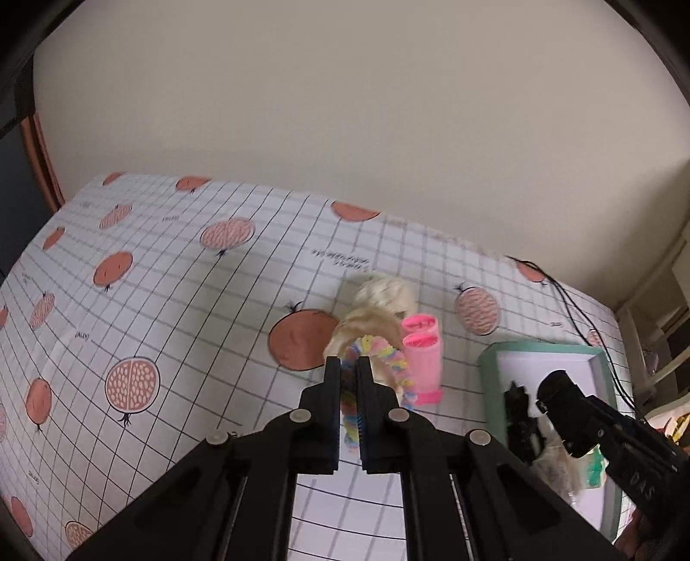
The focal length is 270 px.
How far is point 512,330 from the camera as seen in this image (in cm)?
27.0

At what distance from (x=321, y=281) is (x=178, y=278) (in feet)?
0.543

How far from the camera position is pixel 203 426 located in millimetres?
177

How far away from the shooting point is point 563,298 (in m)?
0.314

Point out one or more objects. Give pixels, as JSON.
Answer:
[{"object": "cream lace scrunchie", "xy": [380, 311]}, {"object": "pink curlers", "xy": [421, 358]}]

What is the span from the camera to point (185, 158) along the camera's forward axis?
398 millimetres

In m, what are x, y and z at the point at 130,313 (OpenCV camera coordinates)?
(-0.236, 0.018, 0.223)

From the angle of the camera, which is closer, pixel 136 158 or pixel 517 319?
pixel 517 319

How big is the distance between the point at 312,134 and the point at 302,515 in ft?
1.489

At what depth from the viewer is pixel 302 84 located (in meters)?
0.286

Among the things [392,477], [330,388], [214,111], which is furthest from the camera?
[214,111]

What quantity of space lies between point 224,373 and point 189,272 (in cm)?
13.2

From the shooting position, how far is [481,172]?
0.319 meters

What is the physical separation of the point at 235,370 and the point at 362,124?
34.7cm

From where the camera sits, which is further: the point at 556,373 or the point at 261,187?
the point at 261,187

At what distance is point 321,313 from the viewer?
10.09 inches

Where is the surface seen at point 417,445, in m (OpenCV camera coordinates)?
(0.021, 0.042, 0.065)

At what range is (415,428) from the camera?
72 millimetres
